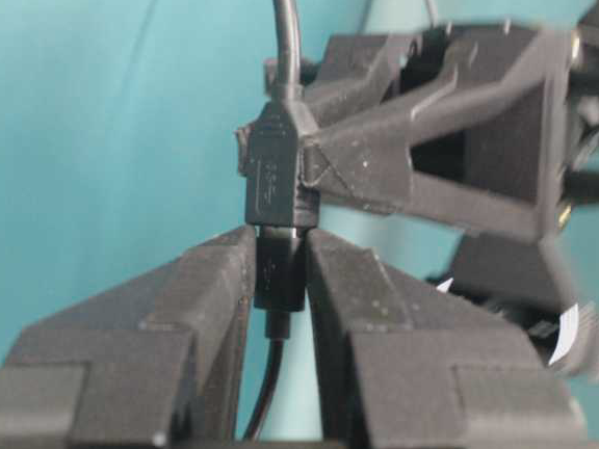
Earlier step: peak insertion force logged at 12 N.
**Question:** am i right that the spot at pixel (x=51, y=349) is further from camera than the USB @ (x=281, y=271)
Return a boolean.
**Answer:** false

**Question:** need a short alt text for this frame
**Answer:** Dark robot grippers holding a cabled connector, teal background

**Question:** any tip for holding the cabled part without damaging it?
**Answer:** Grip the housing, not the cable

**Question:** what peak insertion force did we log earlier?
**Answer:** The logged peak insertion force was 12 N.

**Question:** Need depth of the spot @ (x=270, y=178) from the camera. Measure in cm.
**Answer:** 14.2

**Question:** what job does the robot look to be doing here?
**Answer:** Joining or separating cable connectors

